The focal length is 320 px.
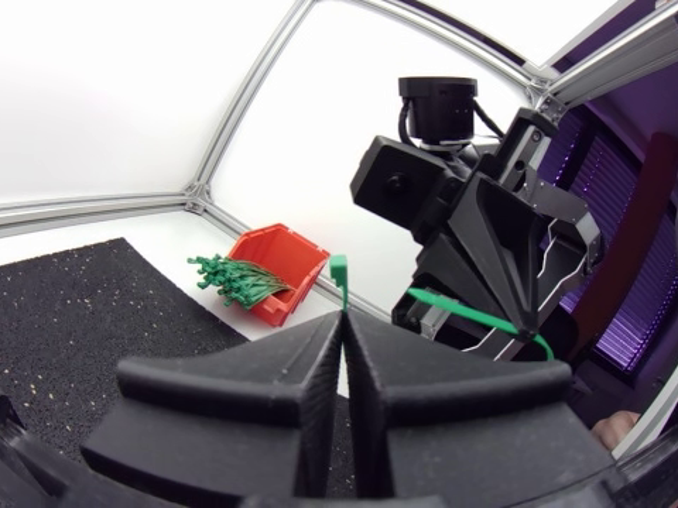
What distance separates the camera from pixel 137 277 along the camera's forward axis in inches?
17.31

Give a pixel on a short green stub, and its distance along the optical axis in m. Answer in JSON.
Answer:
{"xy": [339, 268], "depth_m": 0.103}

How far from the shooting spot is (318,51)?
2.415 feet

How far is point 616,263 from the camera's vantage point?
1.727m

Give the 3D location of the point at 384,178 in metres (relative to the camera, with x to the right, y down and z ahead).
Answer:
(0.027, -0.045, 0.186)

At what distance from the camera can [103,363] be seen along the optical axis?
0.898 ft

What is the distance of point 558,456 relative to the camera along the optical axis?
0.084 ft

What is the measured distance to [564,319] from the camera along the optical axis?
3.968 ft

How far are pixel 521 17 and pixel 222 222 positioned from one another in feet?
2.975

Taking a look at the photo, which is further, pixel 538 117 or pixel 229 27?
pixel 229 27

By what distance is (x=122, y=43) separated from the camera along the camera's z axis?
35.7cm

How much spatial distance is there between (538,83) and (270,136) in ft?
2.393

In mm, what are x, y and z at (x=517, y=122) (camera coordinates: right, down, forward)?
(101, -73, 149)

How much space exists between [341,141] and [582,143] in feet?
8.017

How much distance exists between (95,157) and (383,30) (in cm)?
75.7

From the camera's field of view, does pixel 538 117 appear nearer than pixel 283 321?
Yes

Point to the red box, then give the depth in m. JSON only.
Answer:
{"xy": [288, 265], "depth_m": 0.724}

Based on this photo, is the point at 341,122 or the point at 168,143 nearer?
the point at 168,143

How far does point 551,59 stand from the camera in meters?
0.519
